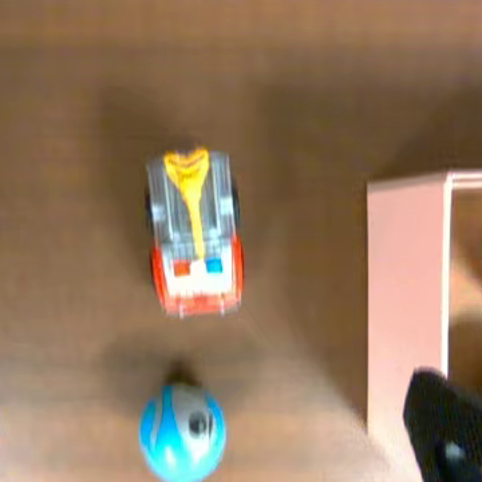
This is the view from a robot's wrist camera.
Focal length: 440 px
What's the forward offset of the blue ball from the fingertips along the tool axis? Answer in inches. Tell me briefly.
Answer: It's 5.0 in.
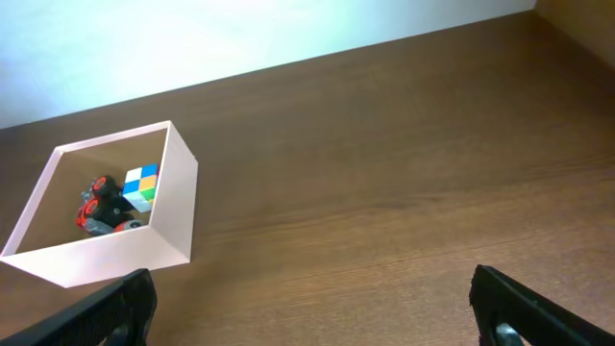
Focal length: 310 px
What's the forward offset of the box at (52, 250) from the fingertips along the tool axis? Answer in inches. Tell me briefly.
Answer: It's 8.4 in.
